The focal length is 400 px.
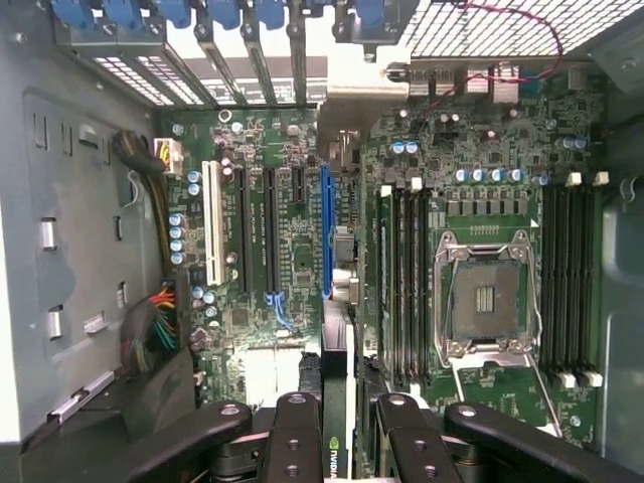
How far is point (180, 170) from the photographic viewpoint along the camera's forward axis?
278 mm

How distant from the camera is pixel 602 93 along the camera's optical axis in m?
0.288

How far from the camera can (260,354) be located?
292mm

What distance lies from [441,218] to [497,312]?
0.272 feet

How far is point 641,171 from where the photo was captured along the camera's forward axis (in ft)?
0.858

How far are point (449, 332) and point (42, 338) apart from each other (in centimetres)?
25.1

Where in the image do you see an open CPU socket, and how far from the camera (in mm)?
(488, 303), 297 mm

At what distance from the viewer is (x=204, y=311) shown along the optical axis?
0.954ft

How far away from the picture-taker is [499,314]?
296 millimetres

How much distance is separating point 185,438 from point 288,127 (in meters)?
0.235

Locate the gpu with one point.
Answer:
(334, 458)

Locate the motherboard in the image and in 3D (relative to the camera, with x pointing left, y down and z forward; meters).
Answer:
[303,201], at (0.013, -0.032, 0.282)

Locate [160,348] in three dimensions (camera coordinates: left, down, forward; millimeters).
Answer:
(102, 65, 251)

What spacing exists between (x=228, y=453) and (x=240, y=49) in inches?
6.75

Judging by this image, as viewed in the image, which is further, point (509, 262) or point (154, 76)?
point (509, 262)

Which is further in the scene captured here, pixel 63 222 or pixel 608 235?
pixel 608 235

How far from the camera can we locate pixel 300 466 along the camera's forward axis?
2.94 inches

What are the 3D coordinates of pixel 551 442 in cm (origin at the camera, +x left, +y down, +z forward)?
(-5.1, 4.3, 8.6)

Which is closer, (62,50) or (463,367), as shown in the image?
(62,50)

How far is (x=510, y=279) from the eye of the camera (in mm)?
295
